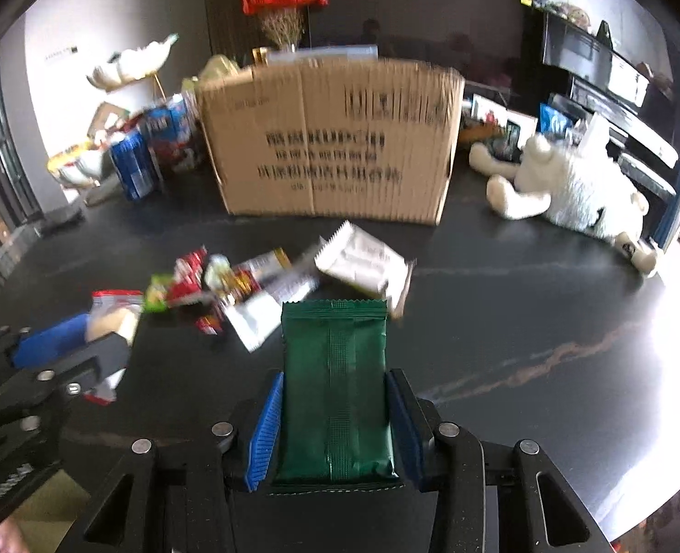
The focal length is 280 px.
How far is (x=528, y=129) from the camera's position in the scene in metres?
1.089

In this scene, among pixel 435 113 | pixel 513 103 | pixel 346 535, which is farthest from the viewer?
pixel 513 103

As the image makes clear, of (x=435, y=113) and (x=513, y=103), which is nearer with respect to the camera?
(x=435, y=113)

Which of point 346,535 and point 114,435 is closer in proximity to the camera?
point 346,535

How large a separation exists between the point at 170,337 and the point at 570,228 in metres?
0.471

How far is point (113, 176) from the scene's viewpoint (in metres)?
0.486

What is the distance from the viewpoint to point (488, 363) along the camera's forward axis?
17.2cm

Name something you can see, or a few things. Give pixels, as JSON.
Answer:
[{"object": "white plush toy", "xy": [574, 189]}]

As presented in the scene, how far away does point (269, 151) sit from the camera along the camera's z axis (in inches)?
9.36

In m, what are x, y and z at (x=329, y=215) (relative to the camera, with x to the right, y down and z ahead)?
(-0.011, -0.064, 0.292)

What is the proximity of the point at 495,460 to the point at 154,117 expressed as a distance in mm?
532

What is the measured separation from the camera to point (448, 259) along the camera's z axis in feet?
0.797

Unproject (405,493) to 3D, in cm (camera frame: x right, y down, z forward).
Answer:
(3.7, 11.7, 11.8)

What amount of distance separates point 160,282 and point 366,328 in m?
0.200

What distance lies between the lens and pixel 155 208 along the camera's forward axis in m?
0.338

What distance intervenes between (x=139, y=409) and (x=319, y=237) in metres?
0.216

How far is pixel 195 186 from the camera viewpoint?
369mm

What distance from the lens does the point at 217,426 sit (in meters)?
0.071
